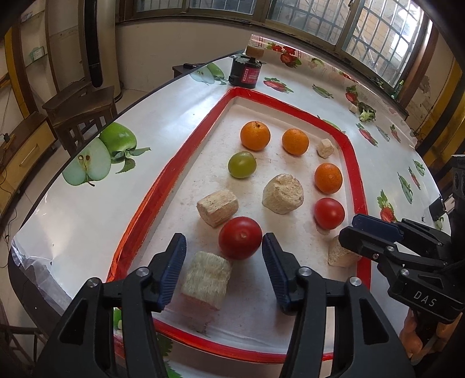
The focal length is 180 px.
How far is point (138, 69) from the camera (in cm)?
139.0
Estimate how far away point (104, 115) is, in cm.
72.7
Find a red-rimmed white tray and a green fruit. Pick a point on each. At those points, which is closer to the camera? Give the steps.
Red-rimmed white tray: at (249, 330), depth ≈ 10.5 cm
Green fruit: at (243, 163), depth ≈ 16.6 cm
Depths: 10.5 < 16.6
Answer: red-rimmed white tray
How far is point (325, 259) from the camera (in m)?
0.15
